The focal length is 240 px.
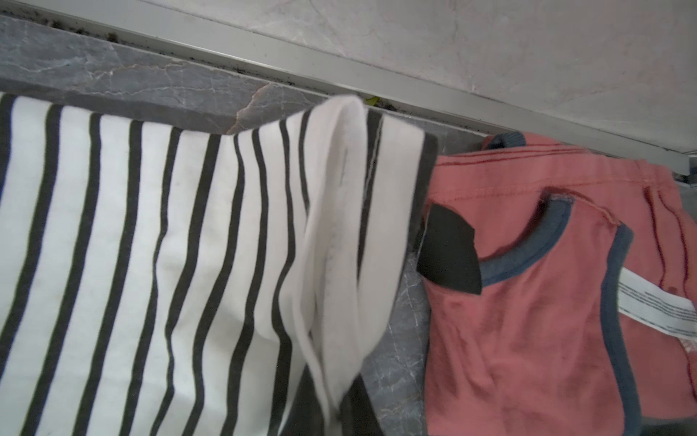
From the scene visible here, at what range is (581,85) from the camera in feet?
0.542

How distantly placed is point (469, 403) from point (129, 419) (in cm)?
16.6

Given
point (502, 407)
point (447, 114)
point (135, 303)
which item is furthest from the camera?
point (447, 114)

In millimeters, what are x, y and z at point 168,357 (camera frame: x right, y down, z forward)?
(-80, 61, 115)

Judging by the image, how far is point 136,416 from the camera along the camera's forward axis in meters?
0.110

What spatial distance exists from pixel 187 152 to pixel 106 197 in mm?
40

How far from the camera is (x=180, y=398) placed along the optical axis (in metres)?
0.114

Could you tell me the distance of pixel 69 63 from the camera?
123mm

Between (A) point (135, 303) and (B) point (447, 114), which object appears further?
(B) point (447, 114)

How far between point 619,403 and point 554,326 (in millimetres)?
61

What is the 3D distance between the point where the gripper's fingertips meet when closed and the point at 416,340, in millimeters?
79

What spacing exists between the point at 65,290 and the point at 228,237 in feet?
0.228

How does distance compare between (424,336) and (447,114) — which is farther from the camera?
(447,114)

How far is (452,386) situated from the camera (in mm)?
132

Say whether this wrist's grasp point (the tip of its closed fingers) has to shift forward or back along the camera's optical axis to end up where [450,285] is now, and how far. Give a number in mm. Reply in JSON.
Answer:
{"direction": "forward", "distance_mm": 39}

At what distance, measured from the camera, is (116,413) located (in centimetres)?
10.8

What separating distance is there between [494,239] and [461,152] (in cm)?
6.0

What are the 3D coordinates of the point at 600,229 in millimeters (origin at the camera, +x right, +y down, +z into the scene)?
(177, 7, 164)

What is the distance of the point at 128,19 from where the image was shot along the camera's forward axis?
13.6 centimetres

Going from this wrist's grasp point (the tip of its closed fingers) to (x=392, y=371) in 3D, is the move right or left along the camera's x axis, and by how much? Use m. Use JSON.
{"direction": "right", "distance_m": 0.032}

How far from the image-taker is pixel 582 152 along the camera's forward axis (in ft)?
0.575

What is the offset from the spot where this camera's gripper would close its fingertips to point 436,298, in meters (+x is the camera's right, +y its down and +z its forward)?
(0.055, -0.008, 0.044)

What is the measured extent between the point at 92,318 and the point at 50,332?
0.050ft

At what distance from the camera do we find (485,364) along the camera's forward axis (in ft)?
0.457

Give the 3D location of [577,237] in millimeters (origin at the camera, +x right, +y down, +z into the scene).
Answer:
(159, 12, 162)

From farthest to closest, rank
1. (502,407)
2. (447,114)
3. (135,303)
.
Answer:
(447,114) → (502,407) → (135,303)
